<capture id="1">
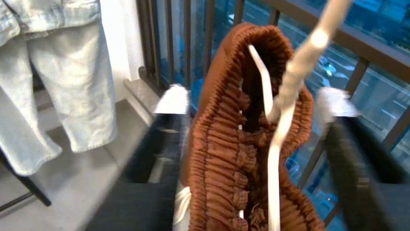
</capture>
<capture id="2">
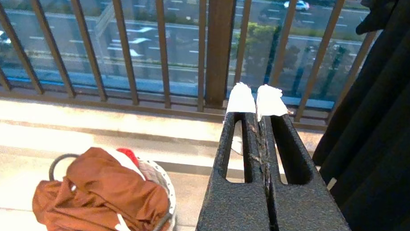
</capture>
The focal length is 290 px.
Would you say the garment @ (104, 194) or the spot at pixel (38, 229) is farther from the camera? The spot at pixel (38, 229).
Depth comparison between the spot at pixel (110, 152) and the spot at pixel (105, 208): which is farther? The spot at pixel (110, 152).
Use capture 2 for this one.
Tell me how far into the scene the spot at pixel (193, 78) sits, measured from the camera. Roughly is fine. 44 inches.
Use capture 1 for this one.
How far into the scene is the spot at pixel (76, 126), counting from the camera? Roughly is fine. 46 inches.
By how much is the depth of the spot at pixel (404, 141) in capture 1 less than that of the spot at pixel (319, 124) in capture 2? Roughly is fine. 20 inches.
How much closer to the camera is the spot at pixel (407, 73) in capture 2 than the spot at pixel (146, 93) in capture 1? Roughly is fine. 51 inches.
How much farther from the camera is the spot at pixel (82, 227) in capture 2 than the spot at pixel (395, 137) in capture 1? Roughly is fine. 7 inches.
